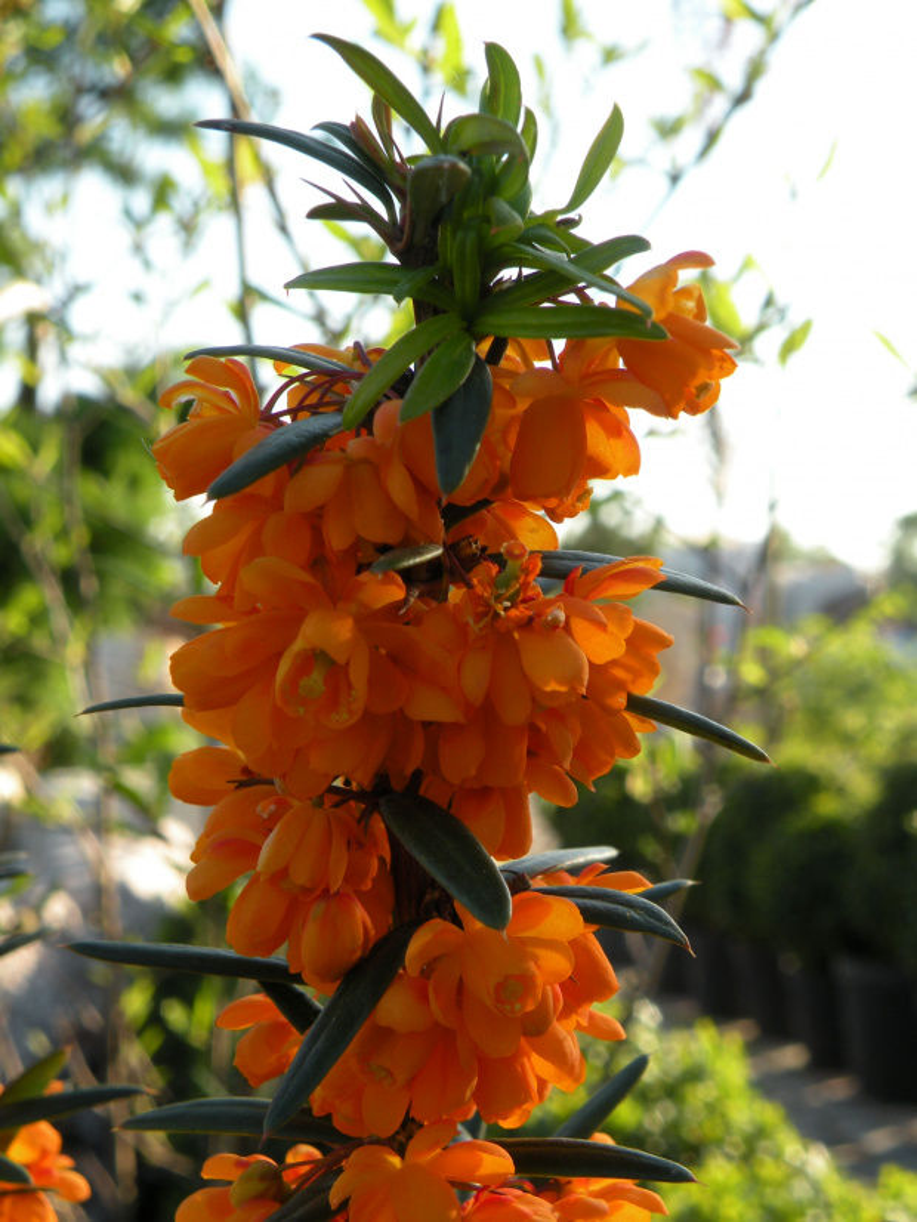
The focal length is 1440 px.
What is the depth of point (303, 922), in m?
0.138
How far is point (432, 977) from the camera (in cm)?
13.2
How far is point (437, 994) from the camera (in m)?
0.131
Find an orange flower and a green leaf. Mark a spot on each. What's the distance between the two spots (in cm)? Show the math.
Orange flower: at (684, 346), depth ≈ 13.4 cm
Green leaf: at (188, 959), depth ≈ 15.3 cm
Gap across the image ≈ 7.9 cm
Depth gap = 15.3 - 13.4 = 1.9 cm
Straight-line distance = sqrt(gap across the image^2 + depth gap^2) = sqrt(7.9^2 + 1.9^2) = 8.1 cm
